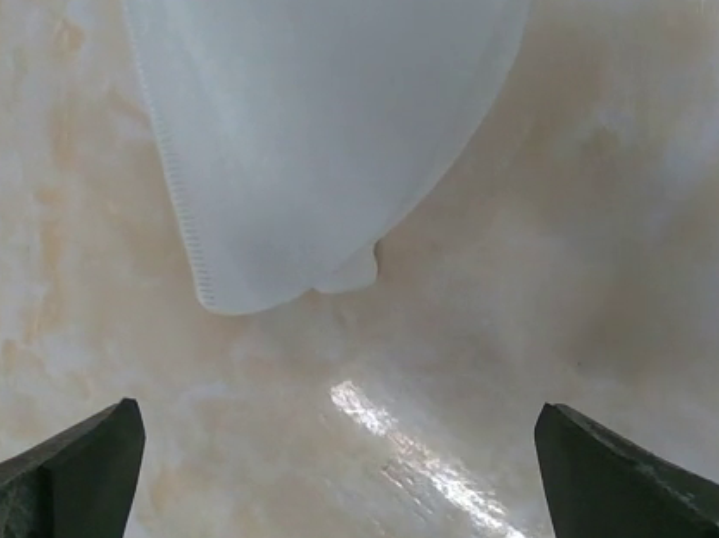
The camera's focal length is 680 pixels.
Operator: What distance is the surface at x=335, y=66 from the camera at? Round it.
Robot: 16 cm
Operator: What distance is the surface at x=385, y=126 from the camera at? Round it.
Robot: 16 cm
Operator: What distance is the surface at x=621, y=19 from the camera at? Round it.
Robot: 14 cm
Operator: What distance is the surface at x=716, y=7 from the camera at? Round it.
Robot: 13 cm
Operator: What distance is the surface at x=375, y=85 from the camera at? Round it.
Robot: 16 cm
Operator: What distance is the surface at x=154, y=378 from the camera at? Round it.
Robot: 21 cm
